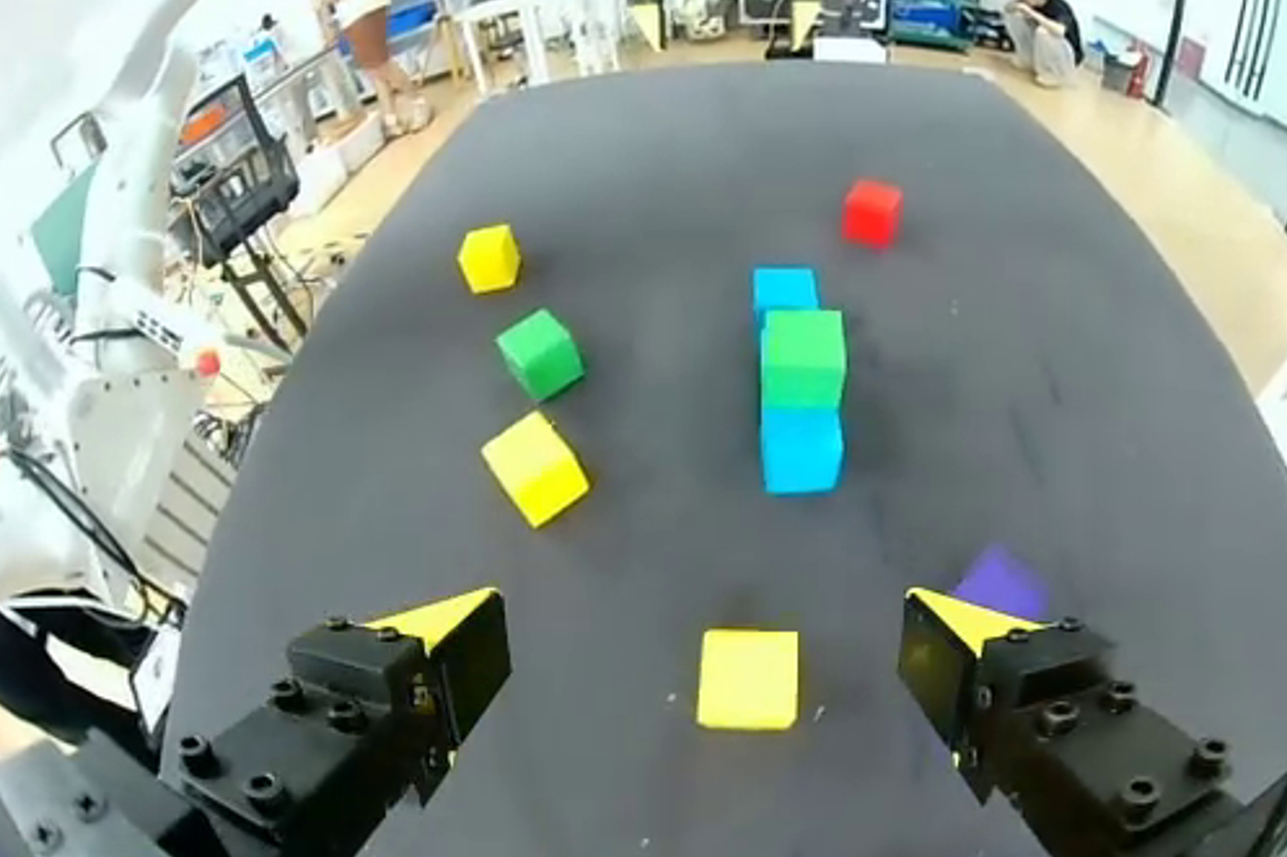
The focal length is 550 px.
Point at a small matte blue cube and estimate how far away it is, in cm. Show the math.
Position in the image: (801, 438)
Endpoints: (762, 453), (842, 453)
Size in pixels = 842 − 762 = 80 px
True size ≈ 3.2 cm
Depth = focal length × true size / size in pixels = 550 × 3.2 / 80 = 22.0 cm
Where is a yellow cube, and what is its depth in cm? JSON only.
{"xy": [542, 477], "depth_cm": 21.1}
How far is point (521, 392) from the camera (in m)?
0.28
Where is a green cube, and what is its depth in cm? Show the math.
Position in the image: (542, 358)
Endpoints: (513, 374), (571, 335)
Size in pixels = √((571 − 513)² + (374 − 335)²) = 70 px
True size ≈ 3.4 cm
Depth = focal length × true size / size in pixels = 550 × 3.4 / 70 = 26.7 cm
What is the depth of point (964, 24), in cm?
313.8
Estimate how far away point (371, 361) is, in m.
0.30
